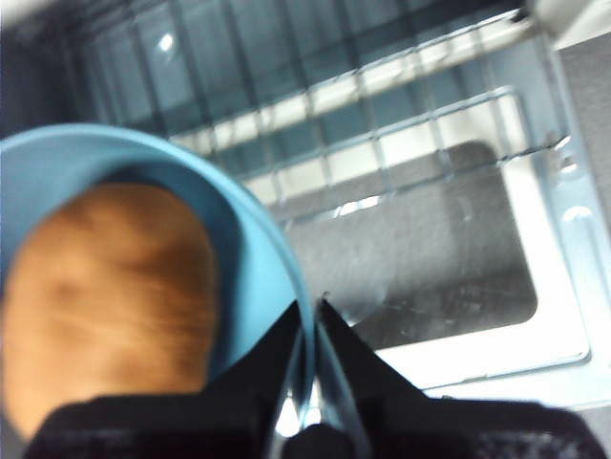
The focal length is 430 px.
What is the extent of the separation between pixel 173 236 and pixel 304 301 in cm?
5.5

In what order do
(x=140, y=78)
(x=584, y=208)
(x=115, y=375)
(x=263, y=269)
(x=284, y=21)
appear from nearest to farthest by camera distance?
(x=115, y=375), (x=263, y=269), (x=584, y=208), (x=284, y=21), (x=140, y=78)

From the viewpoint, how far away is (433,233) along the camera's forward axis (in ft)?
0.794

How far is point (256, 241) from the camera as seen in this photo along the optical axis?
0.140 metres

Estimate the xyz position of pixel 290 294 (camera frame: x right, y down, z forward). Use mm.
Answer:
(-7, 21, 137)

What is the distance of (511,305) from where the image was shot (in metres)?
0.232

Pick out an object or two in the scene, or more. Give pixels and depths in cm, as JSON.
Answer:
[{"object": "rack", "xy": [382, 134], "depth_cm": 24.1}, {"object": "potato", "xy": [105, 296], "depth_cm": 12.7}, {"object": "blue bowl", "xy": [253, 249], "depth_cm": 14.2}]

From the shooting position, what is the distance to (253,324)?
149 millimetres

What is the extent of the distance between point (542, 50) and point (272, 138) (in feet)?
0.489

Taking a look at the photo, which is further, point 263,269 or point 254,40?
point 254,40

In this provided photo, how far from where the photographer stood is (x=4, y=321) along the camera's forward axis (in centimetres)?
13.0

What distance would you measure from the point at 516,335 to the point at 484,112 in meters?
0.120

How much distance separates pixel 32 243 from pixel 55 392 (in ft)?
0.151

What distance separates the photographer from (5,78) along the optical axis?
25.4 cm

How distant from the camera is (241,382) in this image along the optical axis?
83 mm

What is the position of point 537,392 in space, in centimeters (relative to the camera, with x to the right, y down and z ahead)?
(11.8, 8.6, 22.7)

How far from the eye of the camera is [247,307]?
0.150 metres

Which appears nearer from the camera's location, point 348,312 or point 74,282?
point 74,282
